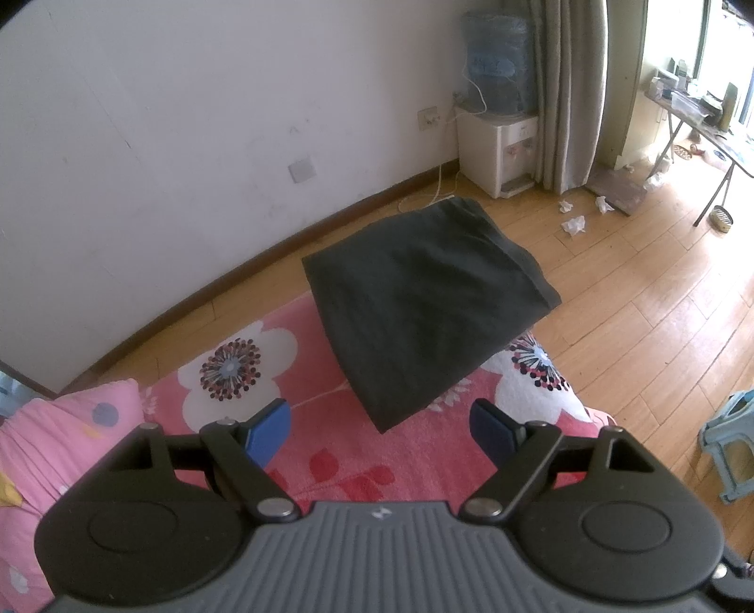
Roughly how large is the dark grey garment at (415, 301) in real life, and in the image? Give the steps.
Physical size ≈ 26.0 cm
Edge pixels: (334, 351), (512, 242)
Size in the image = sqrt((512 - 334)^2 + (351 - 242)^2) = 209 px
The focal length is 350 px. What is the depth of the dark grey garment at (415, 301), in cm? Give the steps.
Distance = focal length * physical size / size in the image = 350 * 26.0 / 209 = 43.5 cm
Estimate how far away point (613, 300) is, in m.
1.020
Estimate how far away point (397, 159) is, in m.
1.261
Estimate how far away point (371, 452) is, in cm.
46.9
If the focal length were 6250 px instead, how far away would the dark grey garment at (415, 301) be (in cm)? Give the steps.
Distance = focal length * physical size / size in the image = 6250 * 26.0 / 209 = 777.5 cm
